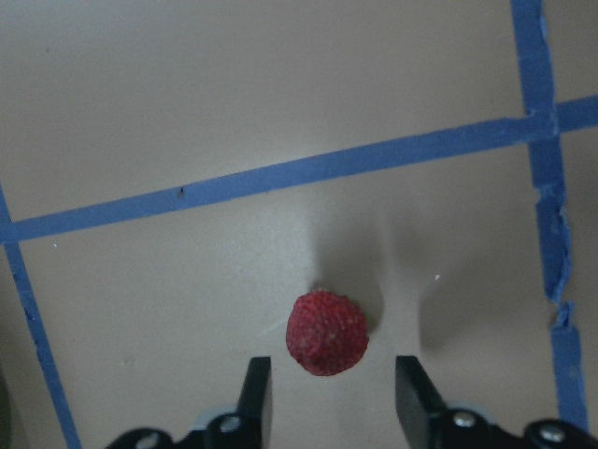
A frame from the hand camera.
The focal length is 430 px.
Which is at less depth: the spot at (208, 248) or the spot at (546, 207)? Answer in a sentence.

Of the two, the spot at (208, 248) and the spot at (546, 207), the one nearest the camera is the spot at (546, 207).

Camera distance of the spot at (284, 94)? Answer in a sentence.

The spot at (284, 94) sits 16.4 centimeters from the camera.

In this photo, does the spot at (198, 94) lie less than 30 centimeters from the point the shot was taken from?

yes

Depth to the spot at (252, 17), please. Answer in a sentence.

The z-distance from the camera to the spot at (252, 17) is 16.1 centimeters.

